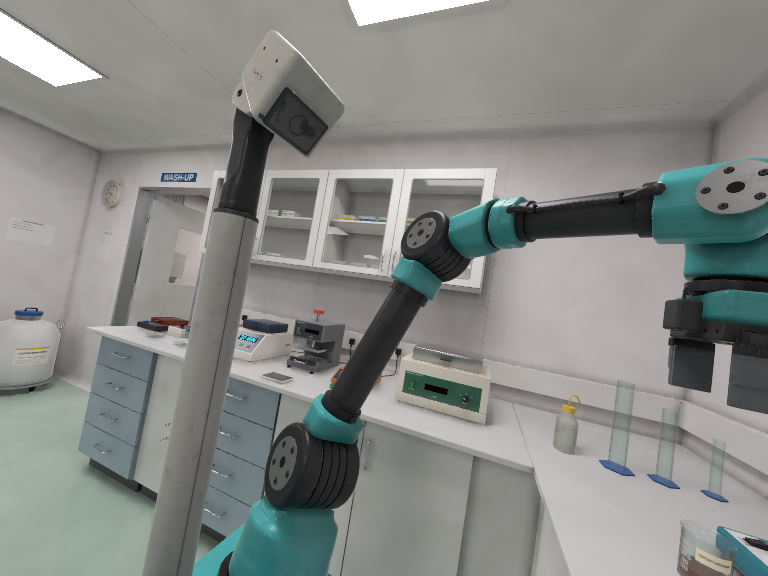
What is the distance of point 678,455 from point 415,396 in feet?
3.76

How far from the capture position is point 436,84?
58.81 inches

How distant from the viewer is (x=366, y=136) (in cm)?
207.1

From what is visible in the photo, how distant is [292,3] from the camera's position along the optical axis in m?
1.19

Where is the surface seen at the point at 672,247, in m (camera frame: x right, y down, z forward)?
(1.472, -0.207, 1.447)

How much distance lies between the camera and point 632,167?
1.54m

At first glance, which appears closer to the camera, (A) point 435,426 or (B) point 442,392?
(A) point 435,426

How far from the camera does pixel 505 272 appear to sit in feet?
5.56

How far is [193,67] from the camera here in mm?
1659

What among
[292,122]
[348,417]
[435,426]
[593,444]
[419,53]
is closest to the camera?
[292,122]

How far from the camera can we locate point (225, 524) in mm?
1346

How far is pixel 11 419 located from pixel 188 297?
1665 millimetres

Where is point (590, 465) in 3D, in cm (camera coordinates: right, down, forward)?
(71.9, 61.8, 98.8)

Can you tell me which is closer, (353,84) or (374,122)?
(353,84)

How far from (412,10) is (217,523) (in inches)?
95.55

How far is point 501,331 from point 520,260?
1.423ft

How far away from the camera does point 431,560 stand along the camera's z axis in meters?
1.03

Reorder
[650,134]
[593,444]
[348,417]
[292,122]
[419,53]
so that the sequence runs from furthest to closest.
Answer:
[650,134]
[419,53]
[593,444]
[348,417]
[292,122]

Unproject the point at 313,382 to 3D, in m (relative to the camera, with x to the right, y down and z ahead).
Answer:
(-0.347, 0.465, 1.397)

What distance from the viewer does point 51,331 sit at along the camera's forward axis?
105.20 inches

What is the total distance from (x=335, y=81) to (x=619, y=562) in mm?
2126

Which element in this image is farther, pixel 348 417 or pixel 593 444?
pixel 593 444

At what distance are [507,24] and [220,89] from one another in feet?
5.57
